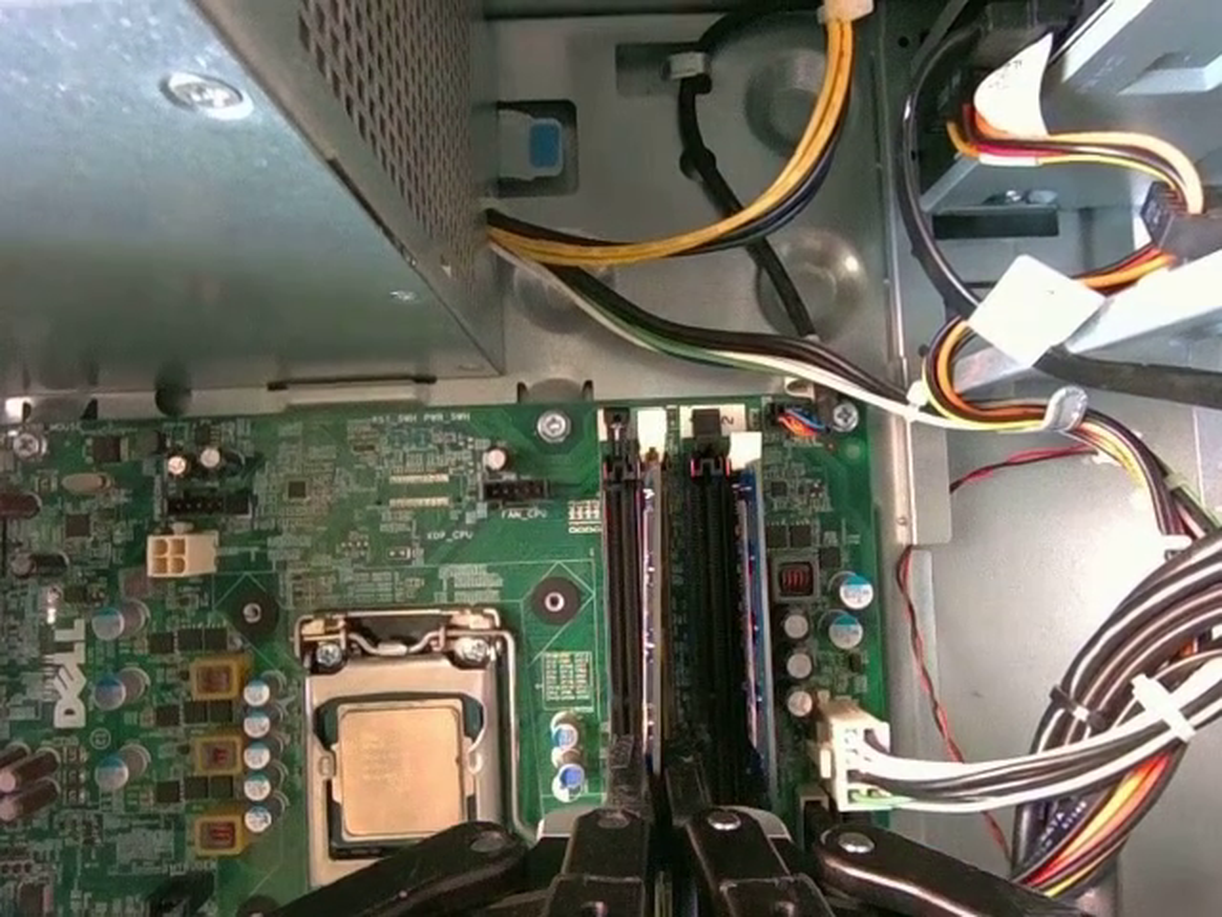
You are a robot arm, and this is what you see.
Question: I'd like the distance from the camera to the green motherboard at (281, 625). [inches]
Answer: 7.4 inches, roughly.

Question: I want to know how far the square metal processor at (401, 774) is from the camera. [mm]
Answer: It's about 181 millimetres away.

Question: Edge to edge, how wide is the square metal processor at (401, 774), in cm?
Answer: Best guess: 3.0 centimetres.

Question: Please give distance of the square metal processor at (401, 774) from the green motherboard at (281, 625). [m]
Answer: Somewhere around 0.047 metres.

